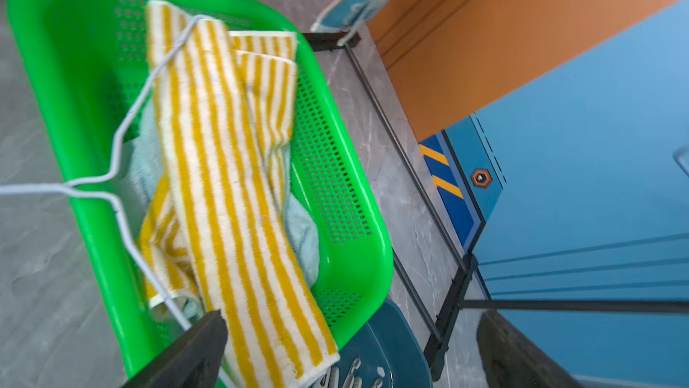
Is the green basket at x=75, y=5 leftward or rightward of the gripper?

left

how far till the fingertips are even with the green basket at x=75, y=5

around 18.5 cm

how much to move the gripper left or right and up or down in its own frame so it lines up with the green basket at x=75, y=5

left by 23.0 cm; up by 11.0 cm

